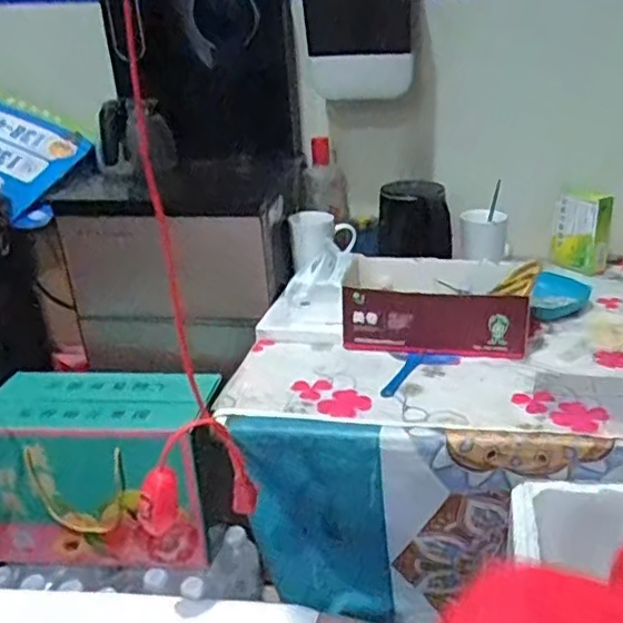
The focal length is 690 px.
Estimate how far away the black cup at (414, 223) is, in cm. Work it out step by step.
Endpoints: (414, 179), (414, 257)
Real size ≈ 13.0 cm
Size in pixels = 257 − 179 = 78 px
Distance from the camera = focal length × real size ÷ size in pixels = 690 × 13.0 ÷ 78 = 115.0 cm
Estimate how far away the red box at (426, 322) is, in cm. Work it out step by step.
Endpoints: (342, 318), (530, 328)
Real size ≈ 26.0 cm
Size in pixels = √((530 − 342)² + (328 − 318)²) = 188 px
Distance from the camera = focal length × real size ÷ size in pixels = 690 × 26.0 ÷ 188 = 95.4 cm
